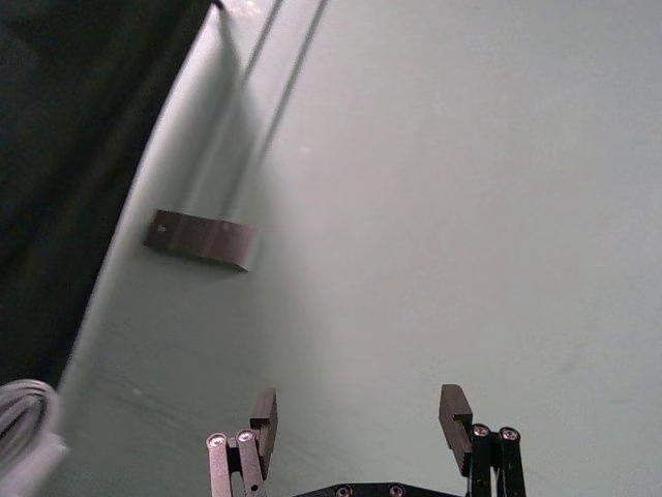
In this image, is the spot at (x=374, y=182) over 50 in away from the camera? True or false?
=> False.
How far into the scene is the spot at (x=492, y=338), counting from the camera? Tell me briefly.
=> The spot at (x=492, y=338) sits about 26.1 in away.
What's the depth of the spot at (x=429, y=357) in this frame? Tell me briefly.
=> Around 26.7 in.
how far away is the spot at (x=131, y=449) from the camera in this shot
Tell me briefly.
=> Maybe 30.5 in.
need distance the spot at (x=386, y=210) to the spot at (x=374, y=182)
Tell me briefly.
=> They're about 2.7 in apart.
